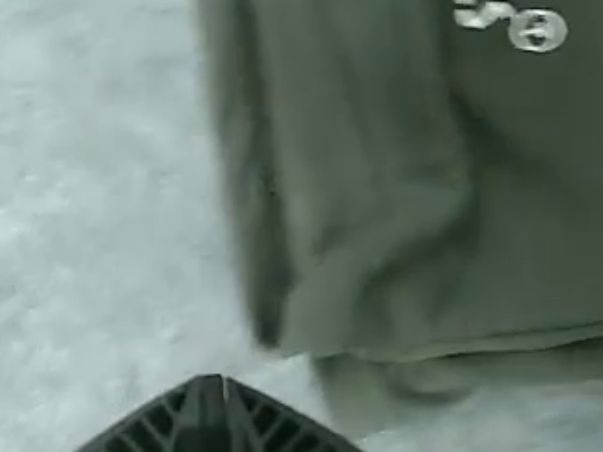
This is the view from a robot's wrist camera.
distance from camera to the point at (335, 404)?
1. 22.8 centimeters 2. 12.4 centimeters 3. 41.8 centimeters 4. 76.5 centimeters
1. 22.8 centimeters

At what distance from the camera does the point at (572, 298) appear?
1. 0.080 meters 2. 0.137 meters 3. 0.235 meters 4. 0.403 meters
3. 0.235 meters

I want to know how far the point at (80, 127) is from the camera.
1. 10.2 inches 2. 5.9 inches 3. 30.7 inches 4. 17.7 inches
1. 10.2 inches

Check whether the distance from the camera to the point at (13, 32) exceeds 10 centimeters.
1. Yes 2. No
1. Yes

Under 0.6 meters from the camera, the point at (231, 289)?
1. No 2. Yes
2. Yes

